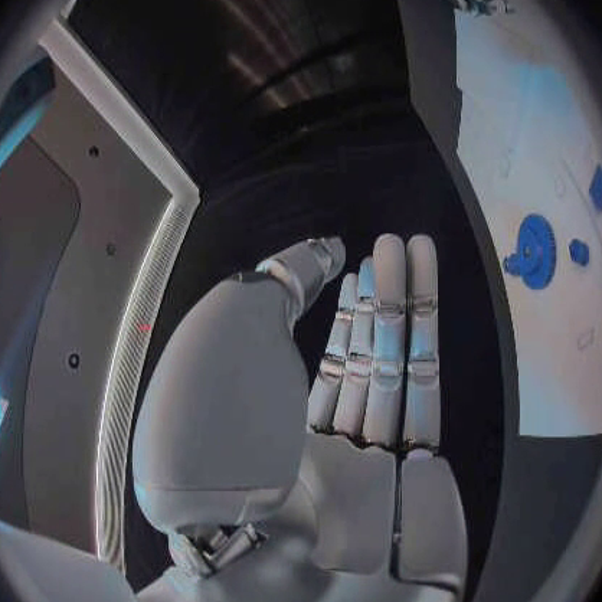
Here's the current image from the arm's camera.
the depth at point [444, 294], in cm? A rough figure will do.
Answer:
52 centimetres.
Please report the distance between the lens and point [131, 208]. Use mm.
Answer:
1072 millimetres.
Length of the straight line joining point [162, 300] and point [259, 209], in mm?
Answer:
971 millimetres.
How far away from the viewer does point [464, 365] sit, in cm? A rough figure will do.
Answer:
43 centimetres.
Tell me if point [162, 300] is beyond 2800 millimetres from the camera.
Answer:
Nope.
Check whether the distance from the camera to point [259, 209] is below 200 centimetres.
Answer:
Yep.
